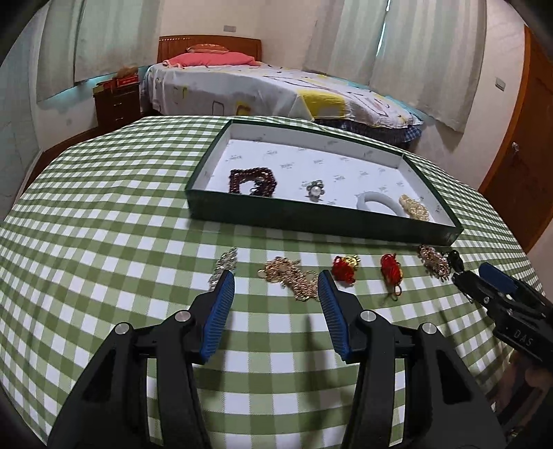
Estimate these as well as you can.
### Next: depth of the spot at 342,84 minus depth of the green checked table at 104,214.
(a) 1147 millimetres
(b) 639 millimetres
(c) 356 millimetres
(a)

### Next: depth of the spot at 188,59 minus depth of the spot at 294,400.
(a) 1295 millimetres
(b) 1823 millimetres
(a)

